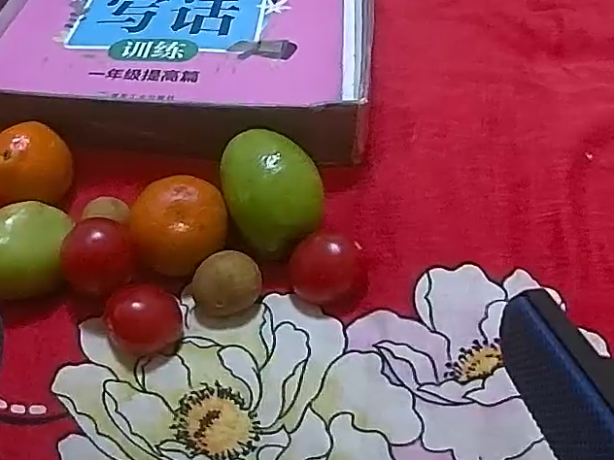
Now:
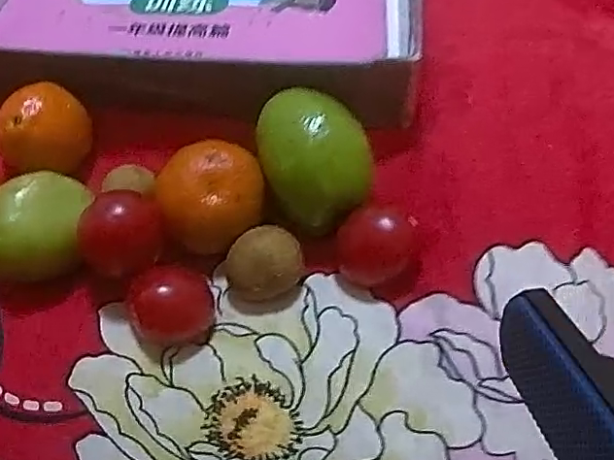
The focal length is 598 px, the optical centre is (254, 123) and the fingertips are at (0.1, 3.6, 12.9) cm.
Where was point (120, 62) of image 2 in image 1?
[99, 104]
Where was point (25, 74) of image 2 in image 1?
[13, 114]
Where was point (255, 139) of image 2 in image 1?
[218, 174]
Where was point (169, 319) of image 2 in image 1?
[142, 332]
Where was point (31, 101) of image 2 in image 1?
[19, 138]
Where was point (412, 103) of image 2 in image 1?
[361, 142]
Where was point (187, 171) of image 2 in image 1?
[157, 203]
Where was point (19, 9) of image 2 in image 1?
[6, 53]
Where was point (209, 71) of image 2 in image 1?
[179, 113]
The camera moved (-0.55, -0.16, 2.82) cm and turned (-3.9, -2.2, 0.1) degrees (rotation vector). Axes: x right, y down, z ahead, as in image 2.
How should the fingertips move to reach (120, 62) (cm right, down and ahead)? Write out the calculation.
Match in image 1: (99, 104)
Lens distortion: small
Without the rotation = (99, 104) rotated by (3.9, 2.2, -0.1) degrees = (123, 64)
Shift in x = 123 − 120 = 3 px, too small to triangulate
Depth ≈ 23.4 cm
Right of the camera = (x − centre x) × depth / focal length = (120 − 254) × 23.4 / 598 = -5.2 cm
Down from the camera = (y − centre y) × depth / focal length = (62 − 123) × 23.4 / 598 = -2.4 cm
From the fingertips = (right, down, depth) − fingertips = (-5.2, -2.4, 23.4) − (0.1, 3.6, 12.9) = (-5.3, -6.0, 10.5) cm
Between the fingers? no
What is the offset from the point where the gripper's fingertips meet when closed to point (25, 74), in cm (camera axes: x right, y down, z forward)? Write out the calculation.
Match in image 1: (13, 114)
Lens distortion: too large to triangulate
Depth ≈ 25.1 cm
Right of the camera ≈ -10.1 cm
Down from the camera ≈ -2.2 cm
From the fingertips = (right, down, depth) − fingertips = (-10.1, -2.2, 25.1) − (0.1, 3.6, 12.9) = (-10.2, -5.8, 12.2) cm
Between the fingers? no
